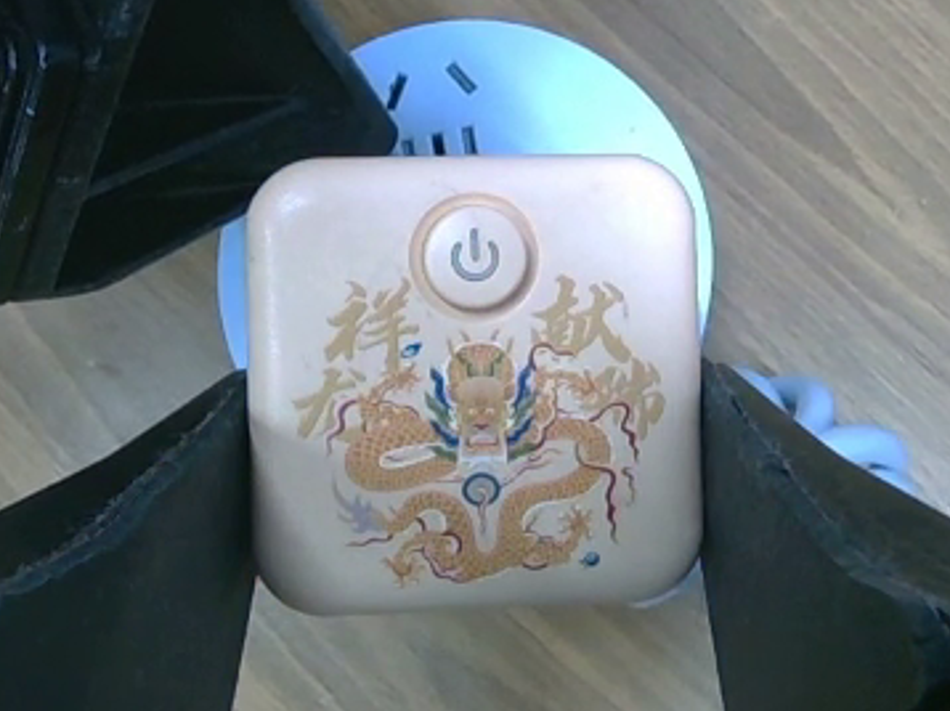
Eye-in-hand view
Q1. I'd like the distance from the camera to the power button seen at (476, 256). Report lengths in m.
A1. about 0.126 metres

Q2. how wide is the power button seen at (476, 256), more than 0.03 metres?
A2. no

